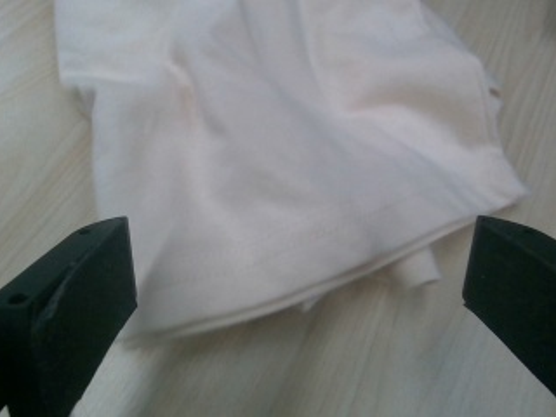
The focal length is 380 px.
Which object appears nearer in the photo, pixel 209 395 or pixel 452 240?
pixel 209 395

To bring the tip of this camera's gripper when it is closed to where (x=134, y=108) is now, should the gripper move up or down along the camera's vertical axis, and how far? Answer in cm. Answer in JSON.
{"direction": "up", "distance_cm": 4.9}

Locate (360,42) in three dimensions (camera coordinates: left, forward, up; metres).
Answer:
(-0.039, 0.180, 0.079)

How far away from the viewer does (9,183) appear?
0.139 m

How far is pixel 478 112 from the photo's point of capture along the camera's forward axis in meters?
0.164

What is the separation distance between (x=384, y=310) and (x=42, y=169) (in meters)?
0.142

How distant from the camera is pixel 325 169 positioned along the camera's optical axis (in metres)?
0.142

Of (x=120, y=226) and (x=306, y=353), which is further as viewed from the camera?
(x=306, y=353)

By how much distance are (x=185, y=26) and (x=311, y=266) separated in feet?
0.412

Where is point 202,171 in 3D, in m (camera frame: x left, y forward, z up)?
(0.029, 0.141, 0.014)

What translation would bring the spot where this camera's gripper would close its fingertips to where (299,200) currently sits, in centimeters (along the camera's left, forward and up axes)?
(-0.3, 1.8, 1.0)

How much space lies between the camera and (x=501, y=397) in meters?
0.133

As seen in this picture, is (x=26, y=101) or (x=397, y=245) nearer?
(x=397, y=245)

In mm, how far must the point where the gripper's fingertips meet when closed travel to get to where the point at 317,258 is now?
13

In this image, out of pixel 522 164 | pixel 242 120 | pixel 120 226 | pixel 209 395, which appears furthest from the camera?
pixel 522 164

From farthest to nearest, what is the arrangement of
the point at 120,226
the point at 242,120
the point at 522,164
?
the point at 522,164 > the point at 242,120 > the point at 120,226

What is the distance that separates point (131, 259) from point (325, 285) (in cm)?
5.8

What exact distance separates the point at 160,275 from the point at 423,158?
113 mm

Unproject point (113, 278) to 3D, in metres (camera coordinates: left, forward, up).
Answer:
(0.036, 0.081, -0.015)

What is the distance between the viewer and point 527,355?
78 mm

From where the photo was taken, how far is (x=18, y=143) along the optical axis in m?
0.147

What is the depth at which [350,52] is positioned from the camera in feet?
0.581

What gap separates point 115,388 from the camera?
0.116 m

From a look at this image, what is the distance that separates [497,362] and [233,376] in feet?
0.311

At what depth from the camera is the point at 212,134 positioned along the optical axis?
148mm

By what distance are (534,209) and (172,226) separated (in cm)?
15.5

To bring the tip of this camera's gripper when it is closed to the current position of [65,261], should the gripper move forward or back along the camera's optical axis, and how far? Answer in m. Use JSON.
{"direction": "back", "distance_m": 0.046}
